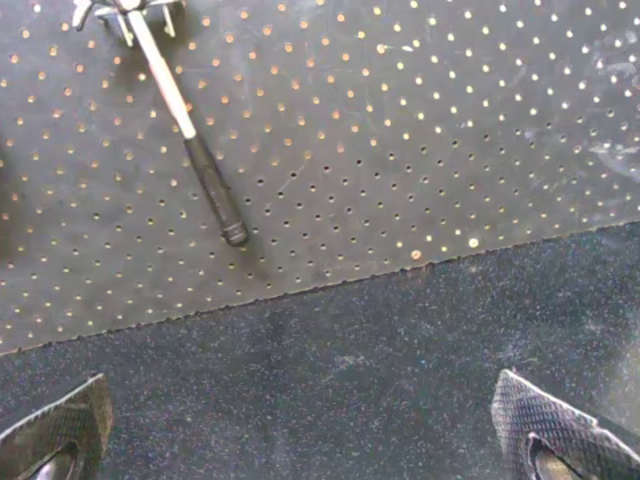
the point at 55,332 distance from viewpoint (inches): 14.4
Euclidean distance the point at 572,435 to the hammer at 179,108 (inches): 11.1
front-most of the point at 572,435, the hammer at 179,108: point at 572,435
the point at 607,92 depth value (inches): 13.5
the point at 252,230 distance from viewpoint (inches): 13.8
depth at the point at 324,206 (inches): 13.8
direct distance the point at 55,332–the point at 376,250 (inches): 11.2
